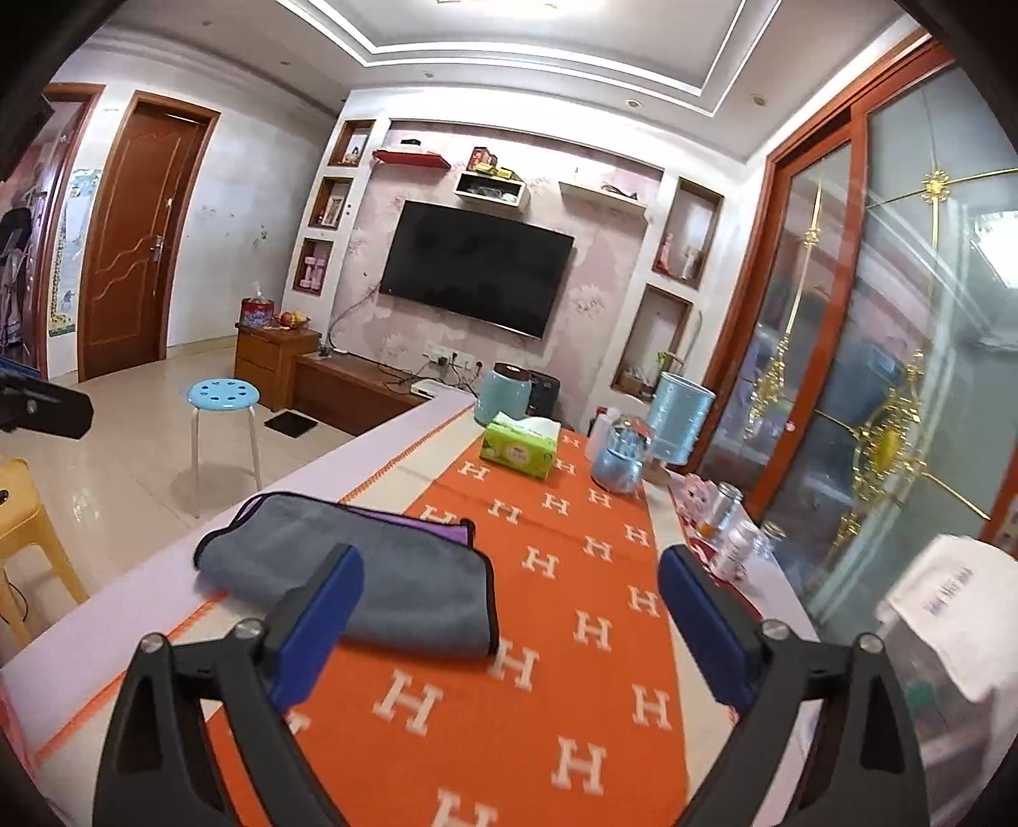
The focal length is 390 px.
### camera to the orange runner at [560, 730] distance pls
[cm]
26.2cm

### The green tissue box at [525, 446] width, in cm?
13.5cm

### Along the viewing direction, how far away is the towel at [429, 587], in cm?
36.7cm

